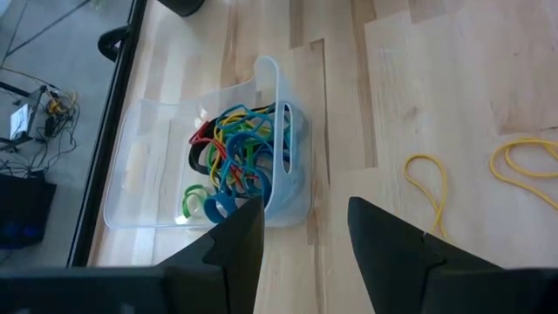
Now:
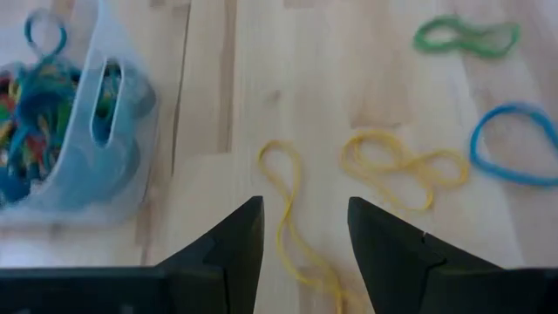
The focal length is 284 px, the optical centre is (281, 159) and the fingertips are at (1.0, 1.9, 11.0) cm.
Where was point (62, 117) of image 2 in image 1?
[249, 151]
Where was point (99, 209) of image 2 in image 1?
[279, 218]
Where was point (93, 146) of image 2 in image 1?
[283, 174]
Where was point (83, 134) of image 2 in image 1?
[279, 168]
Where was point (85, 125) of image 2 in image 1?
[280, 162]
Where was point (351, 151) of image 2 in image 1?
[502, 158]
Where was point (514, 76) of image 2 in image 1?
out of view
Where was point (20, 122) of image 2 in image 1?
[226, 157]
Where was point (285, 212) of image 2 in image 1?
[436, 219]
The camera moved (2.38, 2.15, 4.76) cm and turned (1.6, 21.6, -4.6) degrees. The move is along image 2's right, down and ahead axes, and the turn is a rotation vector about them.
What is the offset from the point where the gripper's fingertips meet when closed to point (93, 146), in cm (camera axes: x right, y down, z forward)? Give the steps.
In image 1: (283, 174)
Lens distortion: small
Without the rotation = (283, 174) rotated by (-1.6, -21.6, 4.6) degrees = (169, 179)
Shift in x = 169 − 93 = 76 px
Pixels from centre = 169 − 281 = -112 px
Depth = (focal length × move right − pixels from centre × move ahead) / shift = (284 × 2.38 − (-112) × 4.76) / 76 = (675.92 − (-533.12)) / 76 = 1209.04 / 76 = 15.9 cm
Right of the camera ≈ -10.7 cm
Down from the camera ≈ -0.8 cm
Offset = (right, down, depth) − fingertips = (-10.7, -0.8, 15.9) − (1.0, 1.9, 11.0) = (-11.7, -2.7, 4.9) cm
Would closing now pinch that exact spot? no
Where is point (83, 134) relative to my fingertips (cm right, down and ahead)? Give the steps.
In image 1: (279, 168)
Lens distortion: small
Without the rotation = (279, 168) rotated by (-1.6, -21.6, 4.6) degrees = (165, 172)
Shift in x = 165 − 83 = 82 px
Pixels from centre = 165 − 281 = -116 px
Depth = (focal length × move right − pixels from centre × move ahead) / shift = (284 × 2.38 − (-116) × 4.76) / 82 = (675.92 − (-552.16)) / 82 = 1228.08 / 82 = 15.0 cm
Right of the camera = (x − centre x) × depth / focal length = (83 − 281) × 15.0 / 284 = -10.5 cm
Down from the camera = (y − centre y) × depth / focal length = (134 − 159) × 15.0 / 284 = -1.3 cm
Offset = (right, down, depth) − fingertips = (-10.5, -1.3, 15.0) − (1.0, 1.9, 11.0) = (-11.5, -3.2, 4.0) cm
Would closing now pinch that exact spot? no
